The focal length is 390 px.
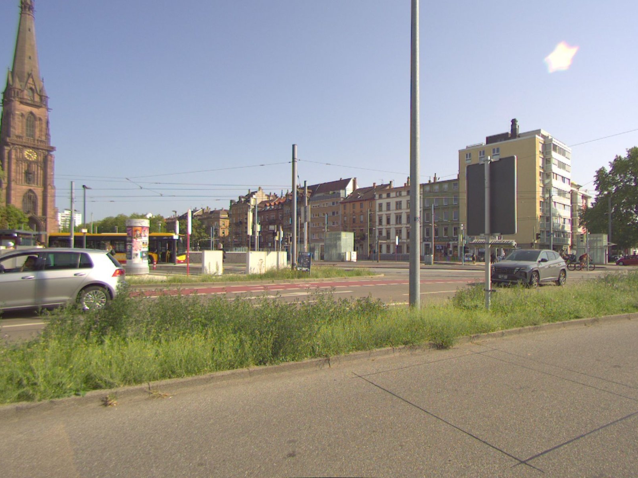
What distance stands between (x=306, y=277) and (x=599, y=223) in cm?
7114

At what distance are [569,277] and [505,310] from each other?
8.22 metres

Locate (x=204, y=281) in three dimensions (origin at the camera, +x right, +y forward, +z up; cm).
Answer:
(-456, 1589, -165)

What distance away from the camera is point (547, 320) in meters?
7.01

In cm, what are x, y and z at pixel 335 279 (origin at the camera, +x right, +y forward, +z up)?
(76, 1733, -171)

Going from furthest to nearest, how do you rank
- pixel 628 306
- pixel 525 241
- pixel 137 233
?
pixel 525 241 > pixel 137 233 > pixel 628 306

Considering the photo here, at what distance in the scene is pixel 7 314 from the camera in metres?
8.66

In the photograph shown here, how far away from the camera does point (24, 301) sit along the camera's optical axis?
335 inches

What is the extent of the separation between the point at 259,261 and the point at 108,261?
9.64 meters

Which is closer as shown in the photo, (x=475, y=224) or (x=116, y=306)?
(x=116, y=306)

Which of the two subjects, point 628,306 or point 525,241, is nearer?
point 628,306

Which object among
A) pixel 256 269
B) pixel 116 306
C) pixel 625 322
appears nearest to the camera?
pixel 116 306

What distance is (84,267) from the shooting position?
9.05 metres

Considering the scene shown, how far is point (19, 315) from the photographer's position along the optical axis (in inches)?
336

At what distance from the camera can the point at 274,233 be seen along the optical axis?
1384 inches

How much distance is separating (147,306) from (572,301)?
8.27m

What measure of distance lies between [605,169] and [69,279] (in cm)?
8740

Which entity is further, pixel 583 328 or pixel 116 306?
pixel 583 328

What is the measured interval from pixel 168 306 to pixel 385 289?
29.0 ft

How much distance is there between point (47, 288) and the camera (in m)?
8.69

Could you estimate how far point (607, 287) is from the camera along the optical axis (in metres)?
10.7

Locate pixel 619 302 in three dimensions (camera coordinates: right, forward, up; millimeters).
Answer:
(6972, 8845, -1429)

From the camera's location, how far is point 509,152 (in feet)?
26.5
